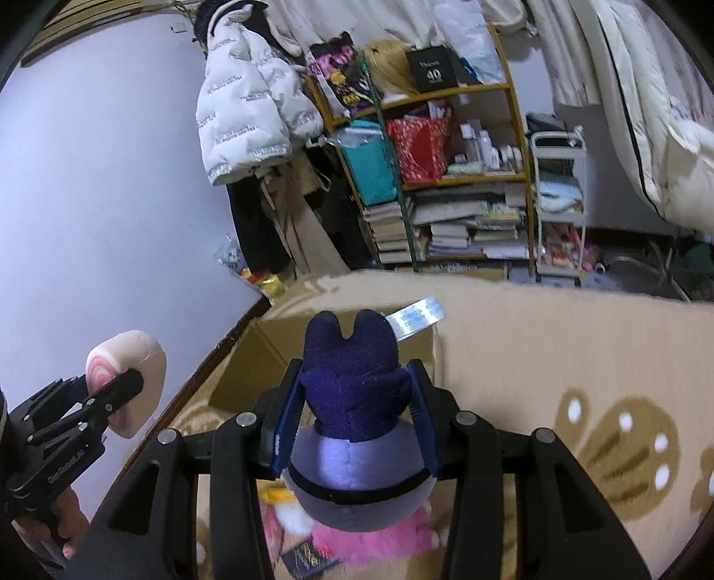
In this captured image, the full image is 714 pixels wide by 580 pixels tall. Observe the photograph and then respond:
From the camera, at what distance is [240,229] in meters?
1.048

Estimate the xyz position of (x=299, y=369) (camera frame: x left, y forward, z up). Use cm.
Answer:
(2.2, 10.3, -2.8)

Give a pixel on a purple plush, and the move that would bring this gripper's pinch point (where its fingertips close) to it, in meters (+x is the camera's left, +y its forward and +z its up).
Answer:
(353,428), offset (0.002, -0.044, -0.008)

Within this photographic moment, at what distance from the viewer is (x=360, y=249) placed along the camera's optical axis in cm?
127.2

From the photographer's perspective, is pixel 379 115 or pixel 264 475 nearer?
pixel 264 475

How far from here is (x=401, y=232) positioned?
107.1 centimetres

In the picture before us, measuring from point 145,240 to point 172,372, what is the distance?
60.3cm

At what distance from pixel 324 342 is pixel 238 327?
1.365m

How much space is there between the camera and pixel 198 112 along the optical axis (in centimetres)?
67.1

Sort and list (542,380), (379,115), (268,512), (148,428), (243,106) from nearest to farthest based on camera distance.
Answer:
1. (268,512)
2. (542,380)
3. (243,106)
4. (379,115)
5. (148,428)

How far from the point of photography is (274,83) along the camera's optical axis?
27.97 inches

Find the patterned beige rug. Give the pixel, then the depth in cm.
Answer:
(558, 357), 28.5 cm

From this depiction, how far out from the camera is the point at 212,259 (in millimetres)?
1172

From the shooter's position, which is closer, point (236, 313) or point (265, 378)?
point (265, 378)

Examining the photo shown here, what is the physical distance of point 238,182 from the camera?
954 mm

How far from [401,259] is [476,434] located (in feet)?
3.702

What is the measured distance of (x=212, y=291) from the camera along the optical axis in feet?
3.912

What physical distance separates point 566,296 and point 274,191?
3.370 ft

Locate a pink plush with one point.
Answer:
(371,540)

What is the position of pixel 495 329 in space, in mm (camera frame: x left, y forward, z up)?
(-202, 364, -49)
